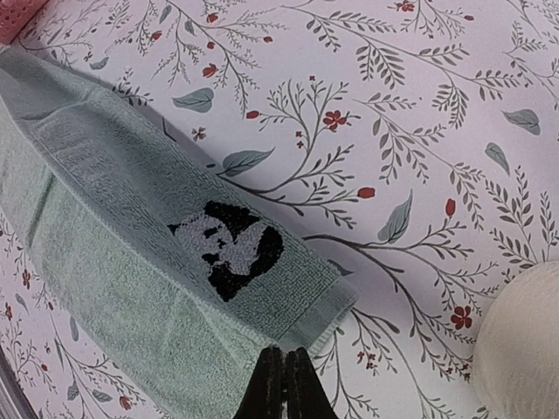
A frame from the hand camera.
Camera-frame coordinates of the black-and-white panda motif (x right, y up, z backward), in cm?

(-2.2, -2.2, -15.9)

